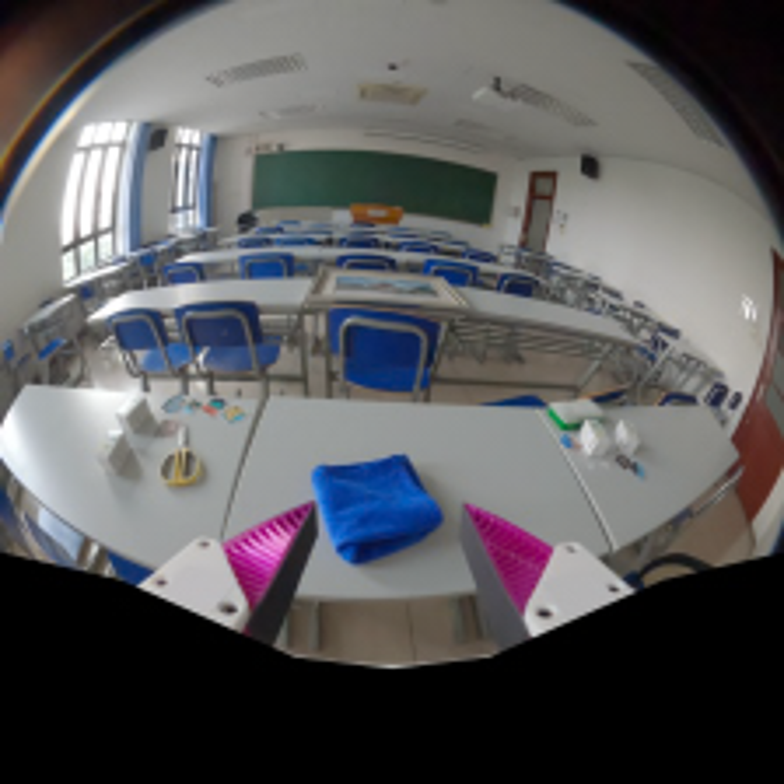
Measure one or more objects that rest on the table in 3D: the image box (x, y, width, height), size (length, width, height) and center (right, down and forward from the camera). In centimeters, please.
1. blue folded towel: [312, 455, 129, 109]; [14.7, 14.0, 4.7]; [-2.6, 15.6, 39.8] cm

